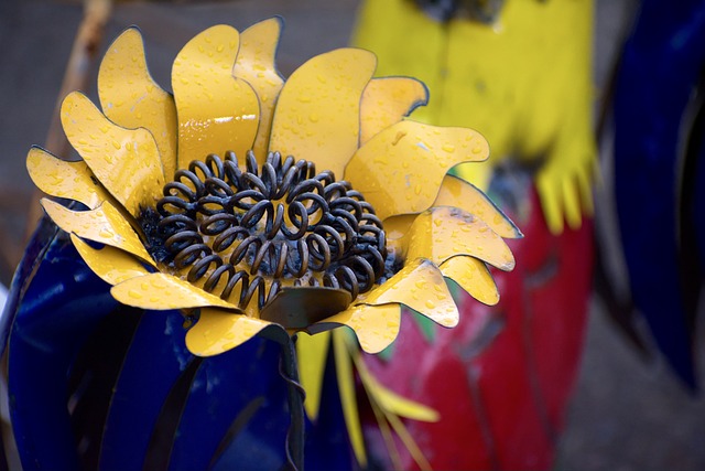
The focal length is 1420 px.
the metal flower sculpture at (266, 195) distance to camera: 78.5 centimeters
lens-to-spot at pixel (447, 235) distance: 77.7 centimeters
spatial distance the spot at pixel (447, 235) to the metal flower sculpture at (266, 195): 10.3 centimeters
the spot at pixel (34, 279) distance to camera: 78.8 centimeters
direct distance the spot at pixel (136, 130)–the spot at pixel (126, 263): 9.5 centimeters
